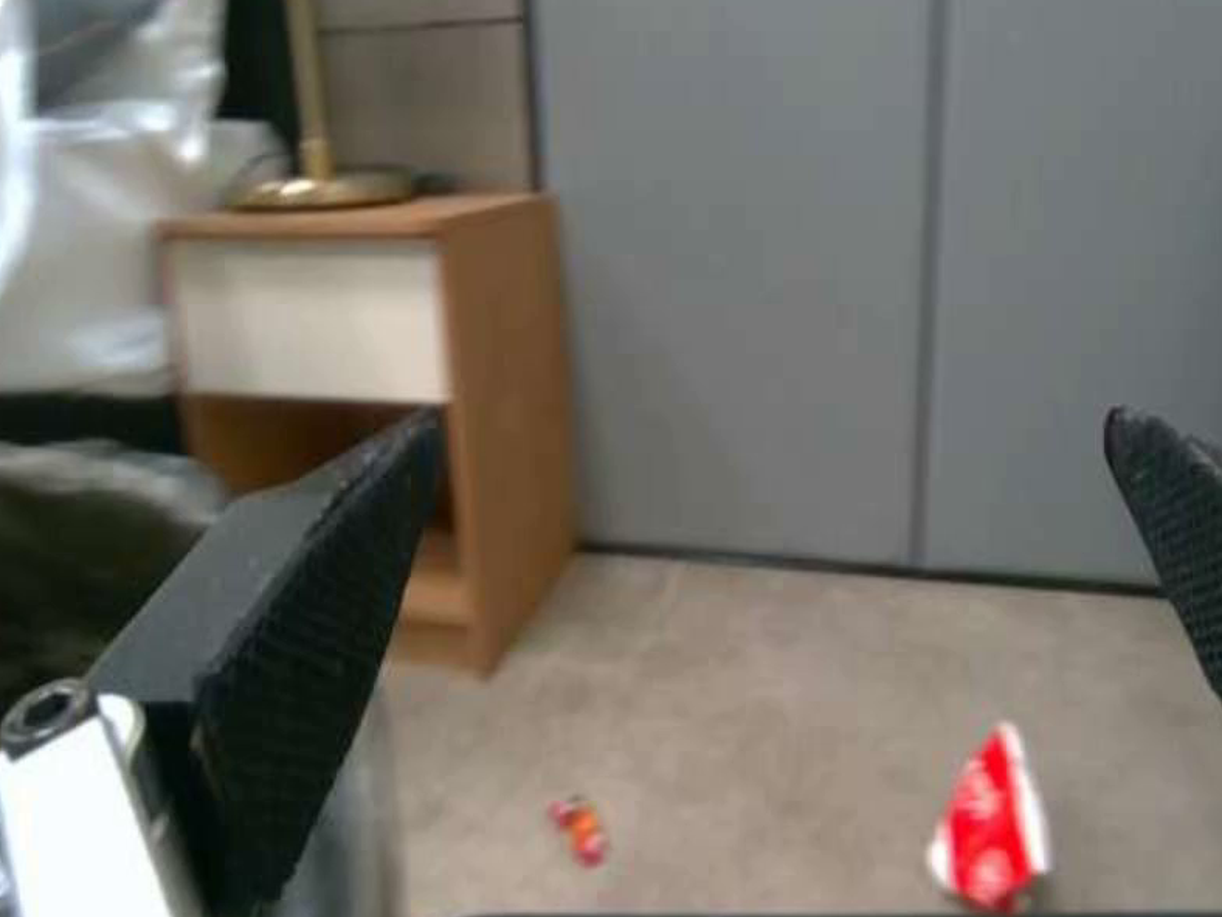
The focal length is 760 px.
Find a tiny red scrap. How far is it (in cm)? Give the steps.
Position in the image: (577, 830)
Endpoints: (565, 800), (601, 862)
Size in pixels = sqrt((601 - 565)^2 + (862 - 800)^2) = 72 px
Physical size: about 7.2 cm
Depth = focal length * physical size / size in pixels = 760 * 7.2 / 72 = 76.0 cm
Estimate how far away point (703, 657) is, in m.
1.04
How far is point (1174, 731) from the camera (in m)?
0.87
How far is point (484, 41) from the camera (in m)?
1.11
